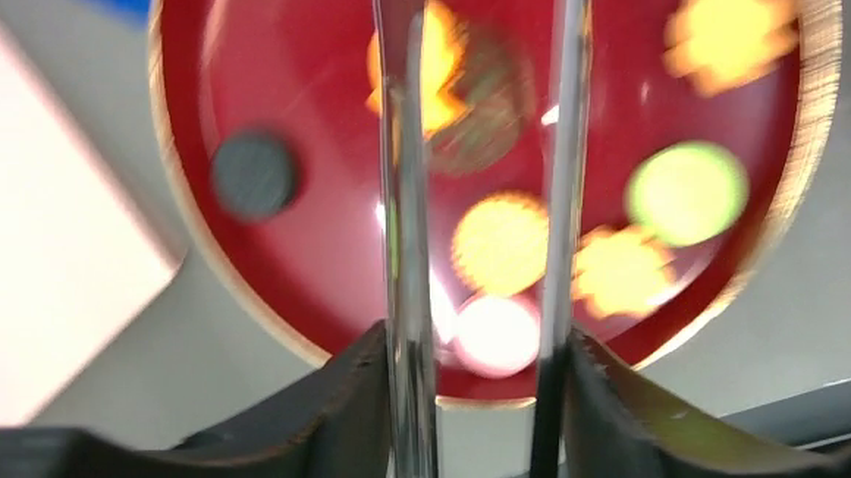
In the gripper's forward direction, the gap from the tips to the plate seen at (261,30) measures 193 mm.
The orange flower cookie seen at (727,34) has a depth from the camera of 227 mm.
In the photo, the orange flower cookie seen at (727,34) is found to the right of the gripper.
Laterally, the plate seen at (261,30) lies away from the gripper tips by 110 mm left.
